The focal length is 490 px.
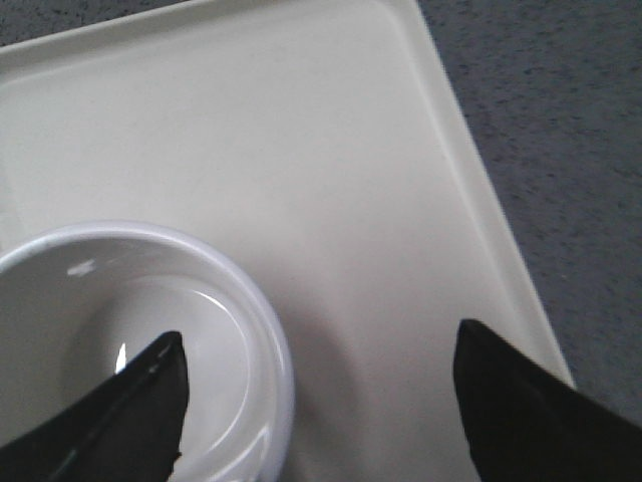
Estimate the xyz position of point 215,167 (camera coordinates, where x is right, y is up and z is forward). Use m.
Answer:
(-0.047, 0.028, 0.224)

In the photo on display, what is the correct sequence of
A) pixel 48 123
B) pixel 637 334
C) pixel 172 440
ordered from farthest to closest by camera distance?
pixel 637 334
pixel 48 123
pixel 172 440

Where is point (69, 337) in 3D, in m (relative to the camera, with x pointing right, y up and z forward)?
(-0.094, -0.041, 0.188)

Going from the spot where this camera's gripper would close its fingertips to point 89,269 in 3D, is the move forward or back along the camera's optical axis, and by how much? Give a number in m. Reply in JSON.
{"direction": "forward", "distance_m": 0.037}

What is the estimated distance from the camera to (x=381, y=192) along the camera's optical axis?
0.233 meters

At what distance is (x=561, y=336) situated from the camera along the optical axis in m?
0.235

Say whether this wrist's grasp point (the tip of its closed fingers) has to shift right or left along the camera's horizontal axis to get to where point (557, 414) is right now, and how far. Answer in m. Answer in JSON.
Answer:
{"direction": "right", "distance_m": 0.033}

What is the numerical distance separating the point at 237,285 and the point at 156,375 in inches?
1.66

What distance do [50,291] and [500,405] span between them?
5.12 inches

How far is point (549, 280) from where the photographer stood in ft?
0.783

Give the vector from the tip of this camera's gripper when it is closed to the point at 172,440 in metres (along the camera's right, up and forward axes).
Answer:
(-0.032, -0.010, -0.017)

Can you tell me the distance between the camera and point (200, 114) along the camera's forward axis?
0.227m

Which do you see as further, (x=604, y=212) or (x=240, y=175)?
(x=604, y=212)

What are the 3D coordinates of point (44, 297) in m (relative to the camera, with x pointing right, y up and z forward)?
(-0.084, -0.021, 0.153)

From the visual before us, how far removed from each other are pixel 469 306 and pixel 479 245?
29 millimetres

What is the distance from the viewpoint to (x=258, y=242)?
22.0 centimetres

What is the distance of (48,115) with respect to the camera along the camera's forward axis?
21.6cm

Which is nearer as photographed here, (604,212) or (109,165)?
(109,165)

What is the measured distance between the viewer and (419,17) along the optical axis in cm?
24.2

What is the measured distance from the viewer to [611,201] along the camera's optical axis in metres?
0.253

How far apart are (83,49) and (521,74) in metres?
0.211

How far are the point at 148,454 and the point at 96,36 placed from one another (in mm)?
191

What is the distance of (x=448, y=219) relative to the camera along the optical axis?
235 millimetres

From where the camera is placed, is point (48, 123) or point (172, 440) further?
point (48, 123)

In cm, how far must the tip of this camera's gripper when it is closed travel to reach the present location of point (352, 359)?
10.4

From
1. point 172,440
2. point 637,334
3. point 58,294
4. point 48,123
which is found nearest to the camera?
point 172,440

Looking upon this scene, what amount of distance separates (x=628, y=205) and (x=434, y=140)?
107 millimetres
